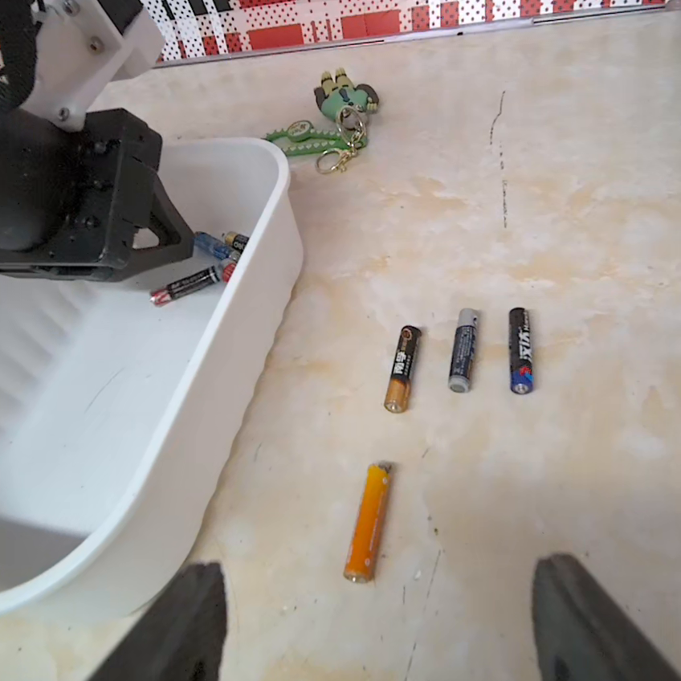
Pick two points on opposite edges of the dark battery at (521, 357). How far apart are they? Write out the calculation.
Physical size ≈ 4.3 cm
Endpoints: (521, 307), (521, 393)
Size in the image = 393 - 307 = 86 px
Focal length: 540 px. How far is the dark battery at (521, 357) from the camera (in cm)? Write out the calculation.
Depth = focal length · physical size / size in the image = 540 · 4.3 / 86 = 27.0 cm
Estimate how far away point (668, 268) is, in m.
0.279
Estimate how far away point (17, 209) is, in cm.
22.0
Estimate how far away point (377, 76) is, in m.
0.481
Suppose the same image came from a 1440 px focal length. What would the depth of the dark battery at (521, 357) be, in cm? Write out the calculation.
Depth = focal length · physical size / size in the image = 1440 · 4.3 / 86 = 72.0 cm
